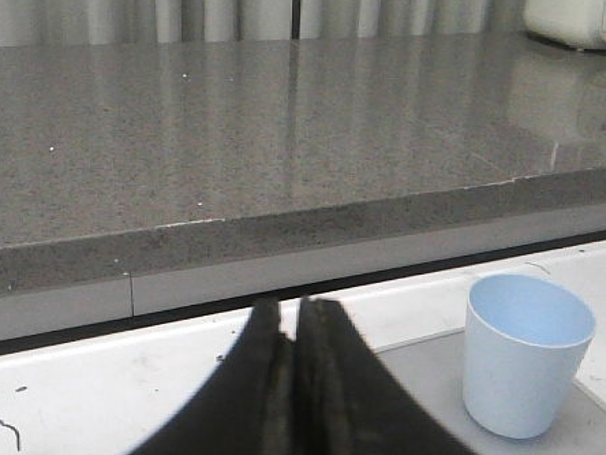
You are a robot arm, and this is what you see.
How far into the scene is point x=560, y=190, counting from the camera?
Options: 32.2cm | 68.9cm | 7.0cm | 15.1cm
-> 68.9cm
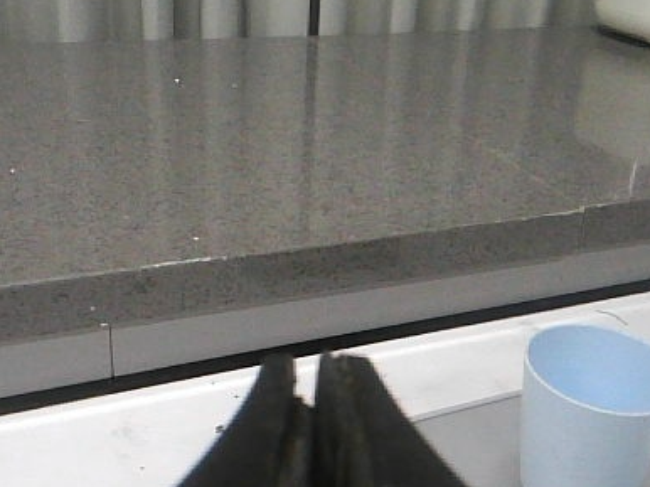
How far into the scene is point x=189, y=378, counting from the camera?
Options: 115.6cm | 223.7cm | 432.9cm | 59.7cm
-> 59.7cm
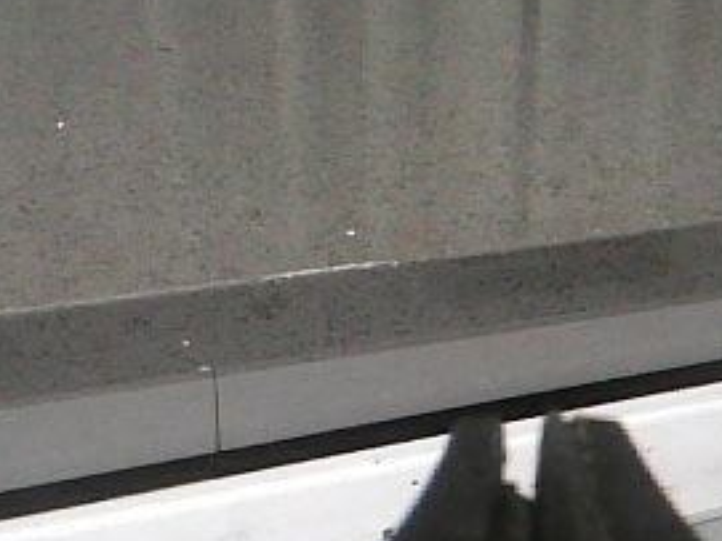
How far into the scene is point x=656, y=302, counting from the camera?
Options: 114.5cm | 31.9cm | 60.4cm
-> 60.4cm
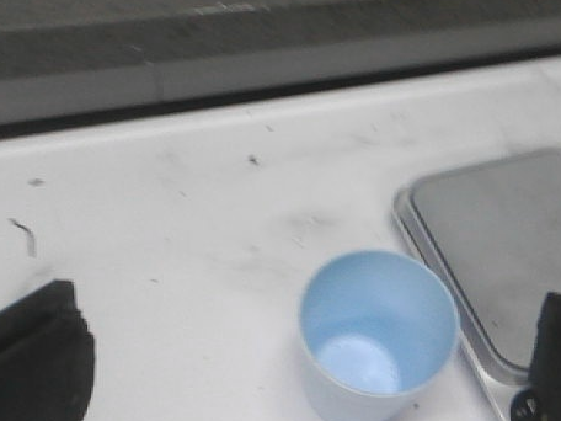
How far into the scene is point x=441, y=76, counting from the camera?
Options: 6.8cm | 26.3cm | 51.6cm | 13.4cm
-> 51.6cm
